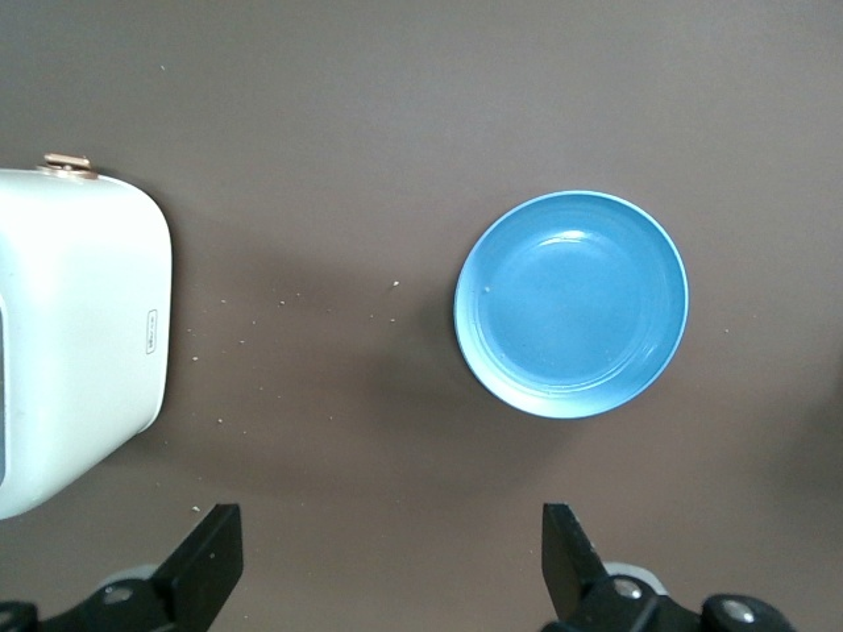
Would pulling the blue plate at 572,302 to the right bring it closer to the centre of the photo?
[A] no [B] yes
A

Which side of the frame should the arm head for if it wants to touch the white toaster at 86,250: left or right?
[A] left [B] right
A

